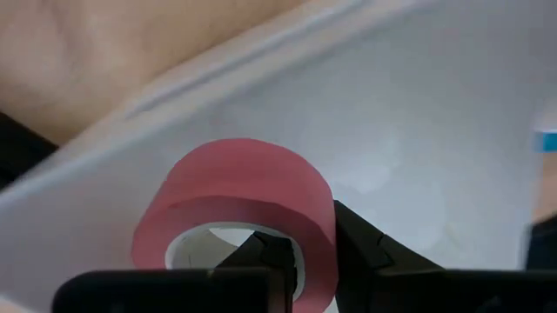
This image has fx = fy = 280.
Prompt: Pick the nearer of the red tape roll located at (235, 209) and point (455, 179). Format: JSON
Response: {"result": "red tape roll located at (235, 209)"}

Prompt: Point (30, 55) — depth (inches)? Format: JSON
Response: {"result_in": 4.4}

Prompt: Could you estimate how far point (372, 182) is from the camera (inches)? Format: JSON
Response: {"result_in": 6.5}

